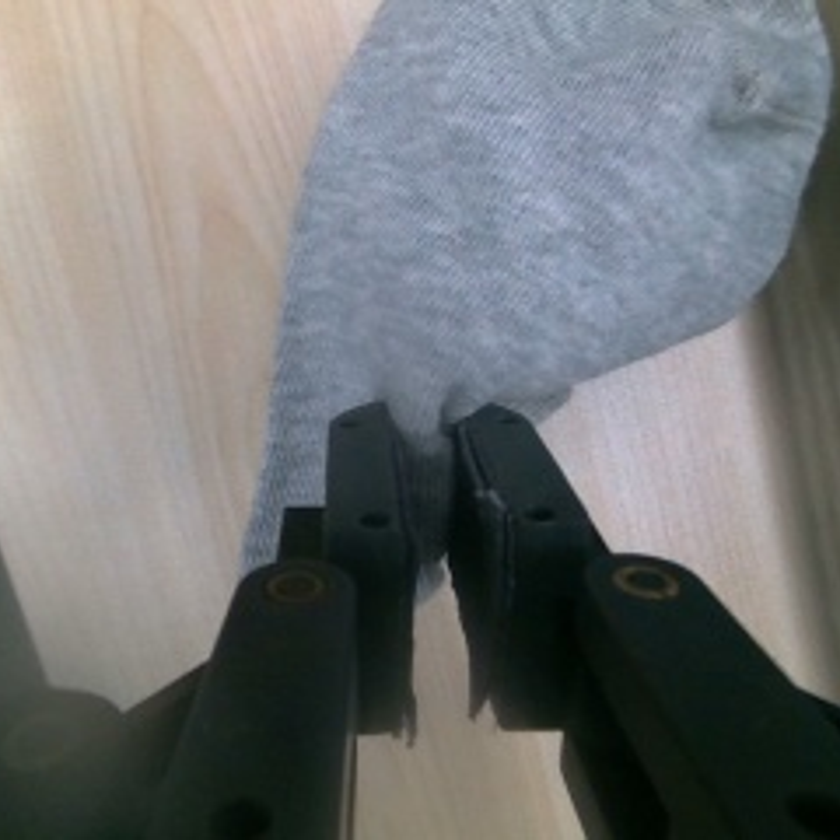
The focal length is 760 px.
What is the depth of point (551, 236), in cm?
11.2
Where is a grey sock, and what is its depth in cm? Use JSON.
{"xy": [561, 162], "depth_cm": 11.0}
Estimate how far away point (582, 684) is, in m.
0.08
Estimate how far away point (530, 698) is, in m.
0.08
